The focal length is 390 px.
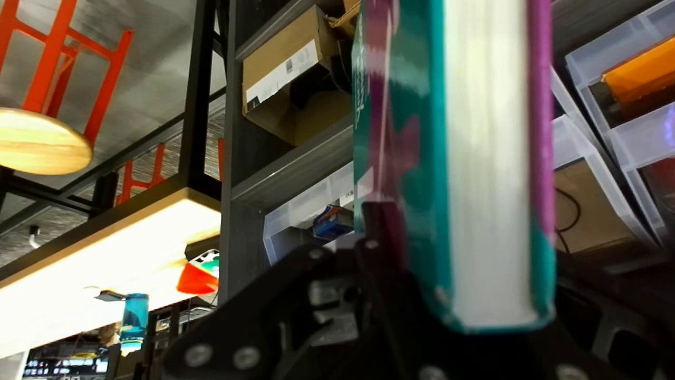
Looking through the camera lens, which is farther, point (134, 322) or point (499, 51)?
point (134, 322)

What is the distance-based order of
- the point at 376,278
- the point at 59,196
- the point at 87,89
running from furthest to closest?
the point at 59,196 → the point at 87,89 → the point at 376,278

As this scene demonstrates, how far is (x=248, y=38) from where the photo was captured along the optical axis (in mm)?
968

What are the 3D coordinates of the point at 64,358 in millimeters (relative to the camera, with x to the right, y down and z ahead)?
(-3896, 2396, 5519)

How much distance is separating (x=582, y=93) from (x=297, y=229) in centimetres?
55.4

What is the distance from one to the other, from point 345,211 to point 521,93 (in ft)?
2.287

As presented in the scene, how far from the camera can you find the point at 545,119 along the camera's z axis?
0.066m

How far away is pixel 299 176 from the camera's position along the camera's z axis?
2.254 ft

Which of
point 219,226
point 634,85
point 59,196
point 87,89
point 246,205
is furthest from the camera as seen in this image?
point 59,196

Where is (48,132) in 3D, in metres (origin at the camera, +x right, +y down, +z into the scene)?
(-0.891, -0.177, 1.192)

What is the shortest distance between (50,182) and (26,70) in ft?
2.456

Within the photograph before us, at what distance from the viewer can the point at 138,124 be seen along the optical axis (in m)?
2.170

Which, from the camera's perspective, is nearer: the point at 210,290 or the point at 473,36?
the point at 473,36

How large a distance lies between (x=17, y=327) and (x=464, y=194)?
2.519 m

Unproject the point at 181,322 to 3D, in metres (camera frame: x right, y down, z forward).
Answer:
(-1.249, 1.056, 3.092)

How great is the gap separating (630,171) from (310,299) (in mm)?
436

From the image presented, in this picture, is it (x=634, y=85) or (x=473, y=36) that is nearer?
(x=473, y=36)

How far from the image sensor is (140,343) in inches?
61.93

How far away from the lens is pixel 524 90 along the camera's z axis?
0.065 m

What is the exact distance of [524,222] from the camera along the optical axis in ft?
0.220

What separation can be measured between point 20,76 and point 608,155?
7.478 feet

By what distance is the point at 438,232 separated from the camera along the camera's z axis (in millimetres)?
71

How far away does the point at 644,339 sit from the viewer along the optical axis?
0.311ft
